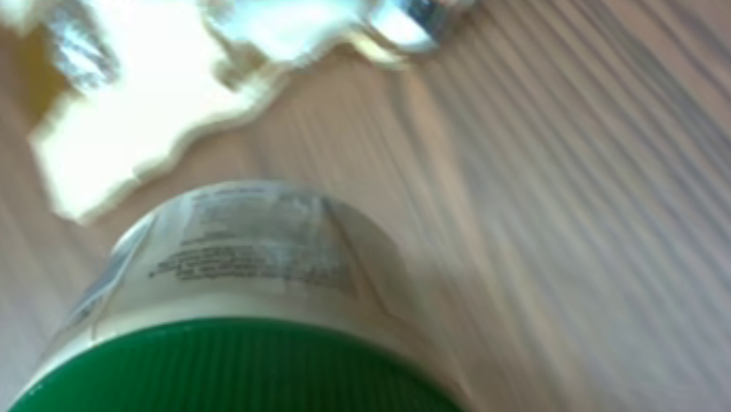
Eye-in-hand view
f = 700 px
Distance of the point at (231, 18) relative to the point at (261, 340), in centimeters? 24.4 cm
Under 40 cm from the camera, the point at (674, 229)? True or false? true
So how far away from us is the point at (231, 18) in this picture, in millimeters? 299 mm
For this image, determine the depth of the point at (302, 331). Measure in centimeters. 8.3 cm
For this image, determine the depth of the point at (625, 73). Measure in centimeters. 28.2 cm
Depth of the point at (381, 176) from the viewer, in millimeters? 291 mm
